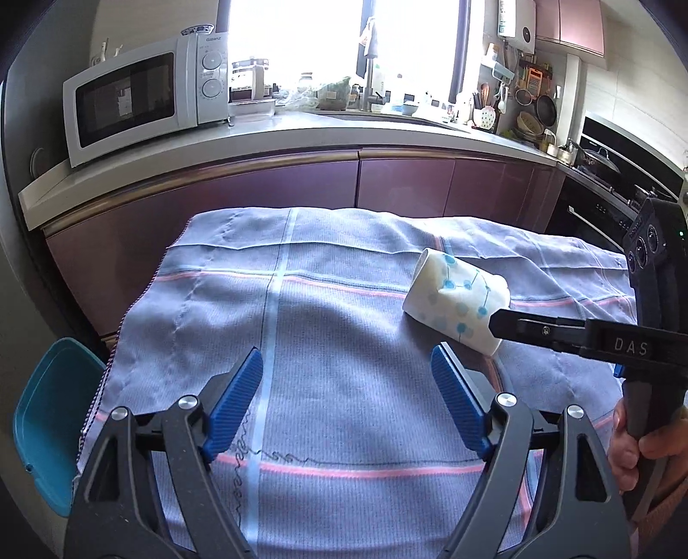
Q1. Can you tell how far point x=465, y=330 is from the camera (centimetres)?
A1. 16.7 centimeters, roughly.

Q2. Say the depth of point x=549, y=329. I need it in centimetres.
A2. Approximately 11.6 centimeters.

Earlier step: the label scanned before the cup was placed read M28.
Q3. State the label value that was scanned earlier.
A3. The label scanned earlier read M28.

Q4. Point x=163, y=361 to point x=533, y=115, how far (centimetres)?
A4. Around 231.5 centimeters.

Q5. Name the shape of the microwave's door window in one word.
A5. Rectangular

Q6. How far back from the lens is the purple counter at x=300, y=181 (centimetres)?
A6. It's roughly 50.7 centimeters from the lens.

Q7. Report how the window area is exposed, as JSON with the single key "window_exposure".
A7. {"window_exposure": "overexposed"}

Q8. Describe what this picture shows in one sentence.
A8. A gripper with blue-padded jaws faces a cloth-covered surface where a white cup with blue spots lies on its side, with a second hand-held gripper at the right and a kitchen behind.

